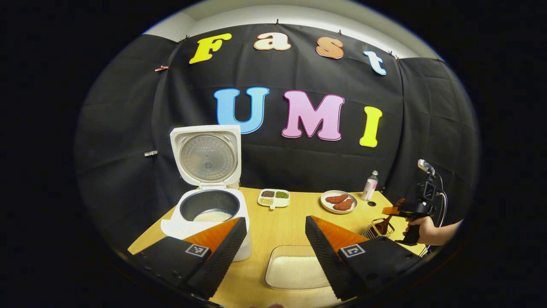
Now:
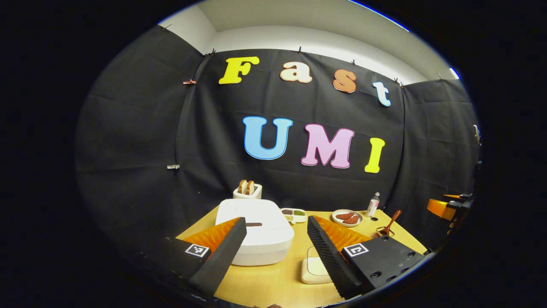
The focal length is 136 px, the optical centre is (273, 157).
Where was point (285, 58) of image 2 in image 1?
[260, 30]
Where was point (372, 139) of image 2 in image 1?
[366, 108]
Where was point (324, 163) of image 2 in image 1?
[309, 135]
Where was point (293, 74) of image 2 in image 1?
[268, 43]
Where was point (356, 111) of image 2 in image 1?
[345, 77]
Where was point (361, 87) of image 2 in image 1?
[350, 54]
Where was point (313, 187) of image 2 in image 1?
[297, 163]
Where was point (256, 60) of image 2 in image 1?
[228, 36]
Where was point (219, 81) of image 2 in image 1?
[190, 61]
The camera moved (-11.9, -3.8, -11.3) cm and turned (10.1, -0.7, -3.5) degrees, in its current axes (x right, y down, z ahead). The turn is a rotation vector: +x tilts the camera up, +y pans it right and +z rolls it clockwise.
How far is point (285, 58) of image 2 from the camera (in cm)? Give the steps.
In image 1: (260, 30)
Lens distortion: too large to triangulate
Depth ≈ 84.9 cm
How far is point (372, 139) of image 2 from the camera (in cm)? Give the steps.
In image 1: (366, 108)
Lens distortion: too large to triangulate
Depth ≈ 79.7 cm
